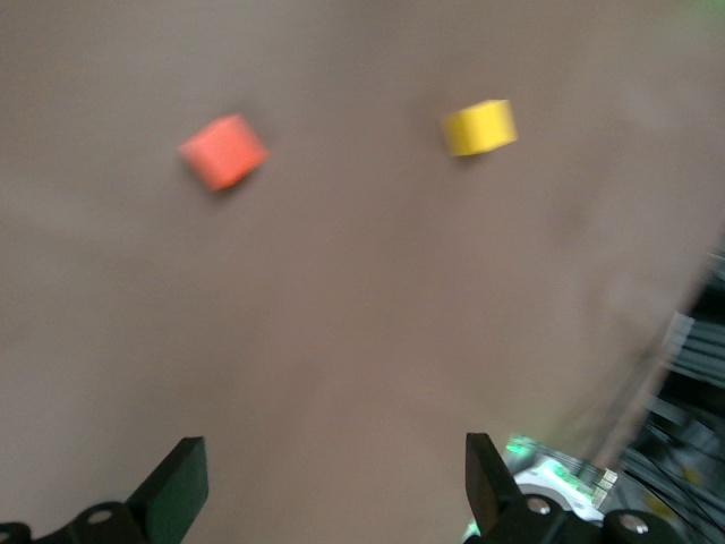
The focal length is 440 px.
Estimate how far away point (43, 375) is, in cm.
41.5
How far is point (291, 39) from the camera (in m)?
0.468
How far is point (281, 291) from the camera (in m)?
0.499
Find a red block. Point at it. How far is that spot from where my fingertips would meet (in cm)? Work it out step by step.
Where the fingertips would meet: pixel (338, 442), depth ≈ 16.4 cm
Red block: pixel (224, 152), depth ≈ 41.3 cm
Ahead = object depth − fingertip depth = 41.3 − 16.4 = 24.9 cm
Right of the fingertips ≈ -12.3 cm
Down from the fingertips ≈ -18.0 cm
Distance = √(ahead² + right² + down²) = √(24.9² + (-12.3)² + (-18.0)²) = 33.1 cm
